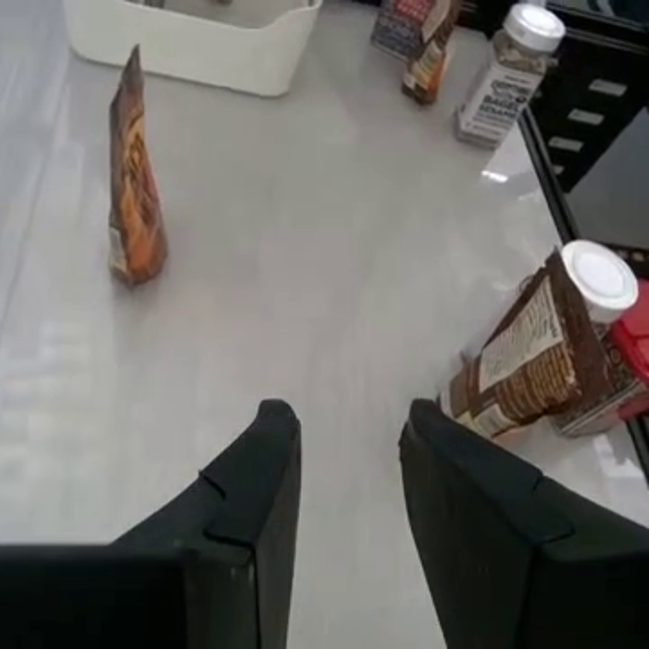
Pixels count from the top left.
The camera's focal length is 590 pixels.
Where does the central packet at (132, 172) sit, left or right, with respect to the gripper?
Left
How far does the TCP still need to travel forward to reach the level of the central packet at (132, 172)?
21.1 cm
